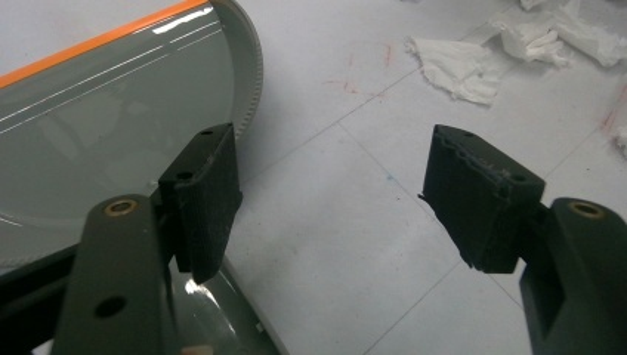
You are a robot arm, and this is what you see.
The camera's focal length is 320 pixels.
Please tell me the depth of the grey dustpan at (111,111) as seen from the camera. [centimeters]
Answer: 17.9 cm
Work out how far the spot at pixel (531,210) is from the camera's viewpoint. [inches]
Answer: 2.9 in
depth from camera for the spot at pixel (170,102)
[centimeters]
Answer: 18.2 cm
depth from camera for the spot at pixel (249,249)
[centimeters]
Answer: 14.7 cm
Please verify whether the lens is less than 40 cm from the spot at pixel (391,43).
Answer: yes
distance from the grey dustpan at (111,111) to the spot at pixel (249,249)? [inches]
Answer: 4.5 in
